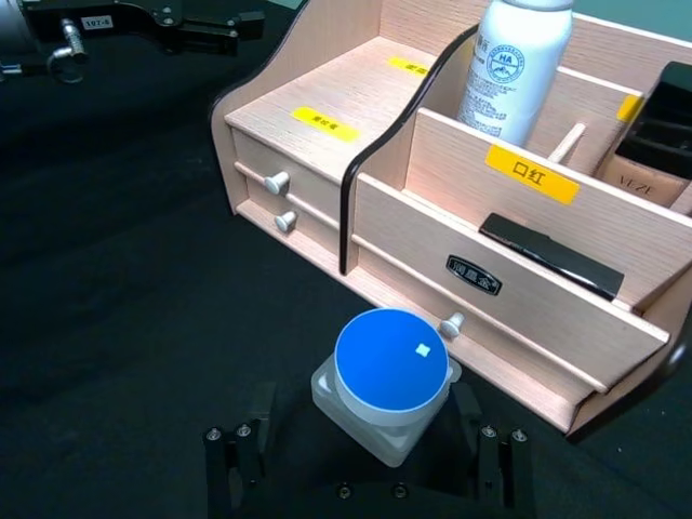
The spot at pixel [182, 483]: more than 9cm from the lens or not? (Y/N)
Y

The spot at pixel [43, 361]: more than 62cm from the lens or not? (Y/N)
N

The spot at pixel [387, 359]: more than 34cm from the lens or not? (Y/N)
N

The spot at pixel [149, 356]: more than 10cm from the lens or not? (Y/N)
Y

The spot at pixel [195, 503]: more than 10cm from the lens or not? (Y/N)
Y

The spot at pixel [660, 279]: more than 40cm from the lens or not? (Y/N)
N

